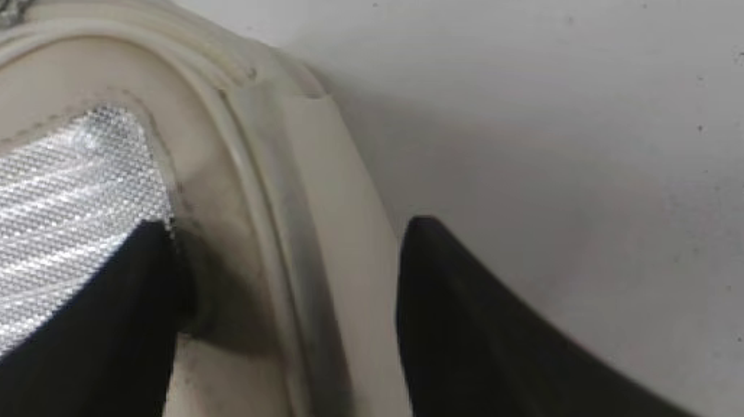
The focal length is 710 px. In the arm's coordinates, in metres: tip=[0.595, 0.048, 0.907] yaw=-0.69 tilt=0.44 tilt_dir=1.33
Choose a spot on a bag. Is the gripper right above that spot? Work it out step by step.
Bag: at (52, 155)
Going straight down, the gripper lands at: (288, 281)
Error right in the image ~ -0.040 m
Error up in the image ~ 0.022 m
Image right, in the arm's axes = (cos(yaw), sin(yaw)) = (cos(-0.69), sin(-0.69)) = (0.771, -0.637)
Image up, in the arm's axes = (-sin(yaw), cos(yaw)) = (0.637, 0.771)
Move = error right * image right + error up * image up = -0.040 * (0.771, -0.637) + 0.022 * (0.637, 0.771) = (-0.017, 0.042) m
Goal = tip + move = (0.595, 0.048) + (-0.017, 0.042) = (0.578, 0.090) m
Length of the move = sqrt((-0.017)**2 + 0.042**2) = 0.045 m
Lined up (within 0.02 m)? 0.045 >= 0.02, so no
